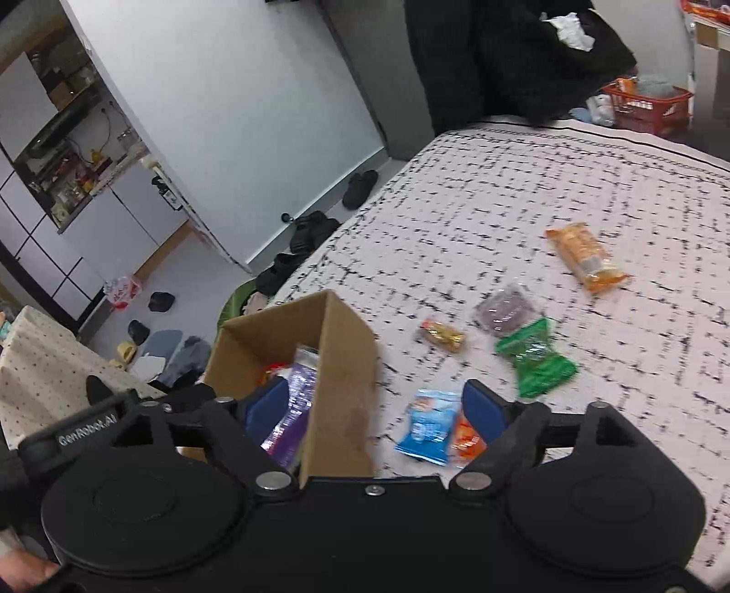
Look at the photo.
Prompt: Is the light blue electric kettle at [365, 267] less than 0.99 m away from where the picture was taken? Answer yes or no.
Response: no light blue electric kettle in this image

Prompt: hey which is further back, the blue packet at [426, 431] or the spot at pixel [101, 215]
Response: the spot at pixel [101, 215]

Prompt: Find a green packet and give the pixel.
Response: [534, 358]

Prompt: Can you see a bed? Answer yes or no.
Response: yes

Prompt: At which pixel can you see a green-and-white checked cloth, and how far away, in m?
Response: not in frame

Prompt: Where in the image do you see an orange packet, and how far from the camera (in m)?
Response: [465, 440], 0.245 m

